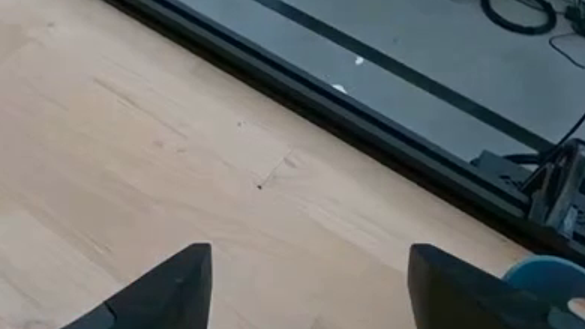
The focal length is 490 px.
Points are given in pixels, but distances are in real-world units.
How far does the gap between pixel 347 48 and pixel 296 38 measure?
18.4cm

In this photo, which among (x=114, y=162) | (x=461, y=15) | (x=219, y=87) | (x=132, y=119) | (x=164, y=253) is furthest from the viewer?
(x=461, y=15)

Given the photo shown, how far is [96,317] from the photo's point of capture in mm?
68

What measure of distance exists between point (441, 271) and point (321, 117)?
0.241m

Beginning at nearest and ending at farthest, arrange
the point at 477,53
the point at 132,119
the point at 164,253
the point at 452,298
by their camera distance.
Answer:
the point at 452,298
the point at 164,253
the point at 132,119
the point at 477,53

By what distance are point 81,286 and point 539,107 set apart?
70.35 inches

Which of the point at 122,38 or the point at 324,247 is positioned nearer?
the point at 324,247

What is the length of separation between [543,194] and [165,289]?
0.900 ft

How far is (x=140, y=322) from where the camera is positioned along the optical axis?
67 millimetres

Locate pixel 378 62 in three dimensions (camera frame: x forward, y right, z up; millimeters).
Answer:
(1720, 297, 355)

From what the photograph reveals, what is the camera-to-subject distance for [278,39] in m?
1.703

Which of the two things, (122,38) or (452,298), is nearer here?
(452,298)

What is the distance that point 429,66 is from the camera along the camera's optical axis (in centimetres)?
175.5

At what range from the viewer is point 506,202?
0.297m

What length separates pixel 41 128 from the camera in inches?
11.28

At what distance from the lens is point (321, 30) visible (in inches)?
69.68

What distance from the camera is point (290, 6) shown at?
182.4 cm

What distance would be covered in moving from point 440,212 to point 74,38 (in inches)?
10.76

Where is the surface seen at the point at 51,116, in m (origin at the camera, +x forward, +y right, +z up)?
(0.293, -0.150, 0.030)

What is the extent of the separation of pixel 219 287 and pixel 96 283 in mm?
62

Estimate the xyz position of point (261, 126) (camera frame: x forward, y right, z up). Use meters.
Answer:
(0.318, -0.021, 0.024)

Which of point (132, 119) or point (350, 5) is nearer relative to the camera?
point (132, 119)

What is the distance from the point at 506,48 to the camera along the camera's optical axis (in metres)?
1.892
